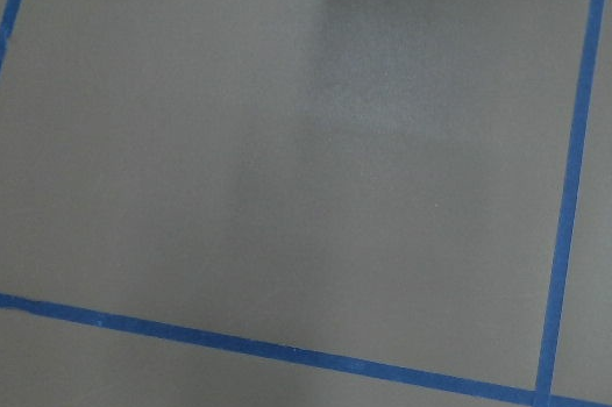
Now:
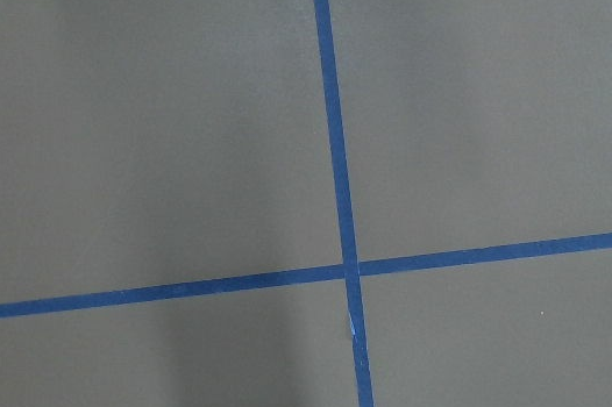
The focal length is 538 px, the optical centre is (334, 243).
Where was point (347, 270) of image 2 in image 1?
[537, 399]
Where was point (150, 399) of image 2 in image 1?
out of view
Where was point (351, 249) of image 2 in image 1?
[547, 379]
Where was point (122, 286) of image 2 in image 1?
[297, 343]
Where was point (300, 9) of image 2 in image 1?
[559, 123]
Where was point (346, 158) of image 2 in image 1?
[566, 284]
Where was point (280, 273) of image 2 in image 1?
[467, 381]
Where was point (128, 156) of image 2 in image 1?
[344, 211]
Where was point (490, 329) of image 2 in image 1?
out of view
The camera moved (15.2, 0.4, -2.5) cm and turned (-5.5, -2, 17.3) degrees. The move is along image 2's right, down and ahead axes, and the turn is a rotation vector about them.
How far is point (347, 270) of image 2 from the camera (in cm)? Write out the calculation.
In image 1: (537, 399)
Lens distortion: small
With the camera's turn undone = (537, 399) rotated by (5.5, 2, -17.3) degrees = (584, 278)
Shift in x = 584 - 347 = 237 px
Pixels from centre = 584 - 334 = 250 px
Depth = (focal length * move right - pixels from centre * move ahead) / shift = (538 * 15.2 - 250 * (-2.5)) / 237 = (8177.6 - (-625)) / 237 = 8802.6 / 237 = 37.1 cm
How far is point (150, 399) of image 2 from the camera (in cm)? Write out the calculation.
In image 1: out of view, so can't triangulate
Depth ≈ 37.5 cm
